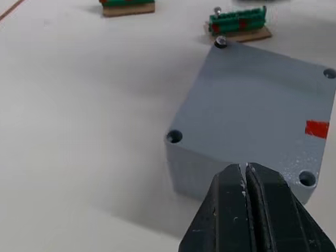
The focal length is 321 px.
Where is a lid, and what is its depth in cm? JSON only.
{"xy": [265, 112], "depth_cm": 15.1}
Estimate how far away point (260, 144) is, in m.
0.142
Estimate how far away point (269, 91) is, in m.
0.158
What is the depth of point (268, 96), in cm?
15.7
